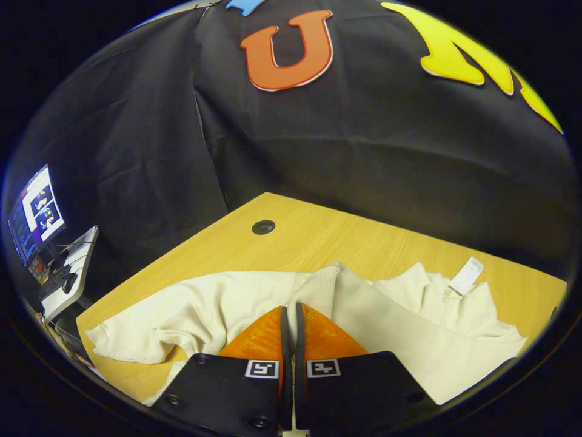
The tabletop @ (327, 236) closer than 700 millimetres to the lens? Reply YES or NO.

YES

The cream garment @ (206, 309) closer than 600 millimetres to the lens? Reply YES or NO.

YES

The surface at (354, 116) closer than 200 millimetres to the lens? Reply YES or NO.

NO

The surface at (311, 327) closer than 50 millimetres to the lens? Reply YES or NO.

NO

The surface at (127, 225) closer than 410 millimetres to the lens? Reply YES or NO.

NO

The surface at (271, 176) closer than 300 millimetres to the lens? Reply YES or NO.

NO

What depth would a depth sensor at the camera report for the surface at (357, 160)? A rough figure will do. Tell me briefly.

356 millimetres, roughly.

